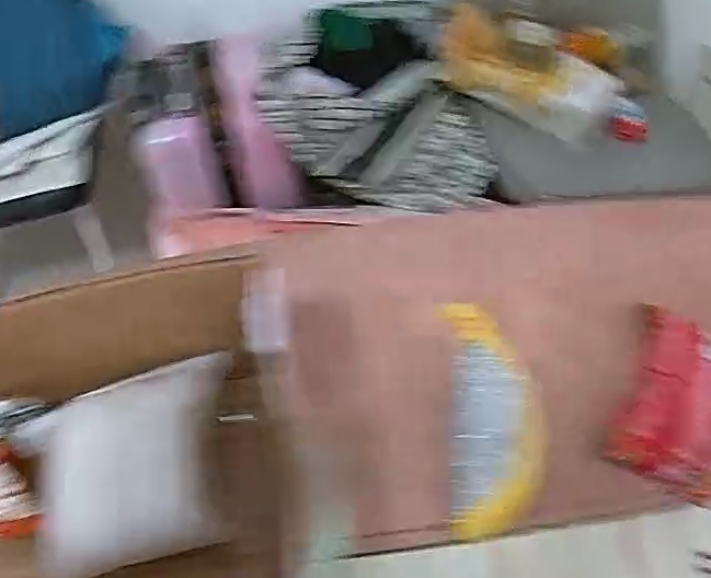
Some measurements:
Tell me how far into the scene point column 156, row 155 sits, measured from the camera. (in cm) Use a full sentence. Point column 156, row 155 lies at roughly 98.7 cm from the camera.
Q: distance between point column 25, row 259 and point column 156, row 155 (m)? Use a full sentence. Point column 156, row 155 lies at a distance from point column 25, row 259 of about 0.714 m.
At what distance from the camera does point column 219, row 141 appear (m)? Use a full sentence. The camera sees point column 219, row 141 at a depth of 0.994 m.
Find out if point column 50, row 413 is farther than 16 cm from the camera Yep
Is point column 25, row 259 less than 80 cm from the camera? Nope
